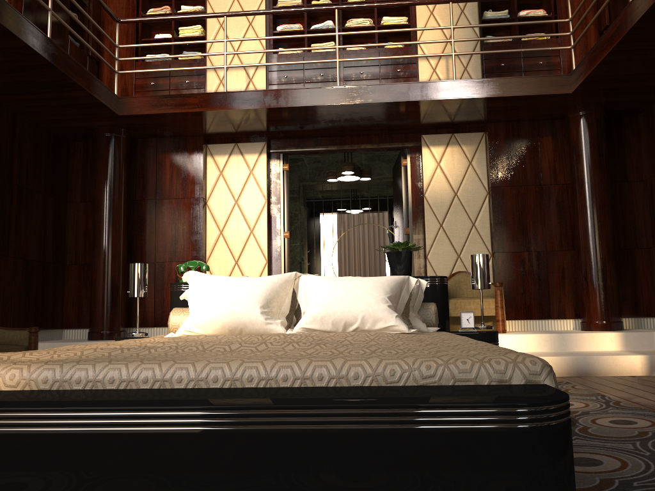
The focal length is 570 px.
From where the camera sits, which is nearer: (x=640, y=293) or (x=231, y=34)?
(x=640, y=293)

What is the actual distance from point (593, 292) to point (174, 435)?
4.50 meters

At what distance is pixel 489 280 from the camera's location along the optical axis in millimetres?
2914

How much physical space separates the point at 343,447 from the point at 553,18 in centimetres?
575

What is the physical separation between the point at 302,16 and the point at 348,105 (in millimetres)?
1826

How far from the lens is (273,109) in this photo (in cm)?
483

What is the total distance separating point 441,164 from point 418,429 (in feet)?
15.4

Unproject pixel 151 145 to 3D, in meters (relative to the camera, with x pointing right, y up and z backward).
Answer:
(-1.71, 0.97, -5.51)

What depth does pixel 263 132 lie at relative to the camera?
214 inches

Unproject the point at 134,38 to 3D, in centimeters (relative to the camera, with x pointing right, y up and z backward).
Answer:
(-198, 213, -582)

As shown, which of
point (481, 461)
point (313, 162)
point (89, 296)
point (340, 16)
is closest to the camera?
point (481, 461)

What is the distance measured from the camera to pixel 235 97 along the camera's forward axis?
190 inches

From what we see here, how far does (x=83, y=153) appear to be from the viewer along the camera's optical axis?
219 inches

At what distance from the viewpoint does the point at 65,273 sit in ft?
17.8

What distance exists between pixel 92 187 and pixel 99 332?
4.83 ft

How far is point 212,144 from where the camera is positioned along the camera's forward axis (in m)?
5.61

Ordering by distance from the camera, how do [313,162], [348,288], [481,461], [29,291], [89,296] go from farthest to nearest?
[313,162]
[89,296]
[29,291]
[348,288]
[481,461]

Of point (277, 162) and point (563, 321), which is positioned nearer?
point (563, 321)

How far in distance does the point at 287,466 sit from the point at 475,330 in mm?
2032

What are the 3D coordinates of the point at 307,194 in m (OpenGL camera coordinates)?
(-0.25, 0.67, -7.40)

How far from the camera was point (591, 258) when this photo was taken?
473 cm

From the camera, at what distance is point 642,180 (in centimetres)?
512

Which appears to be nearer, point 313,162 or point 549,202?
point 549,202
